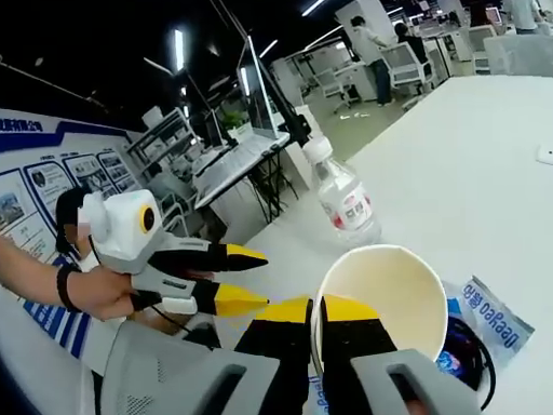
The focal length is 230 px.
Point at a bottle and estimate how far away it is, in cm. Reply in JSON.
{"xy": [344, 198], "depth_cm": 25.8}
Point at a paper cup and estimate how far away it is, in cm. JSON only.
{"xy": [387, 277], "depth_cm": 11.2}
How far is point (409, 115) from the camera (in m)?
0.653
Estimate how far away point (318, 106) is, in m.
4.648
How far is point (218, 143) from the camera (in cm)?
132.8
